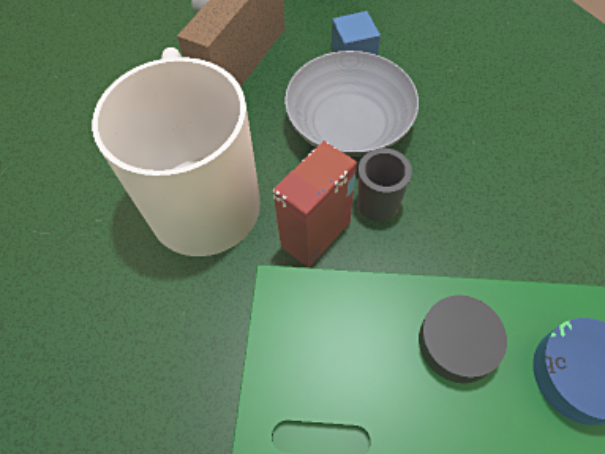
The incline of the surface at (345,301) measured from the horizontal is 0°.
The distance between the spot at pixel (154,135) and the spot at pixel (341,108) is 139 mm.
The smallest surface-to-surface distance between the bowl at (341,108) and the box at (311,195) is 24 mm.
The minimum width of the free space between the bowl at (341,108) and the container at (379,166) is 8 mm.
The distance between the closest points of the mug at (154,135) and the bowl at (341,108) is 37 mm.
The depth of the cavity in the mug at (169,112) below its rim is 88 mm.
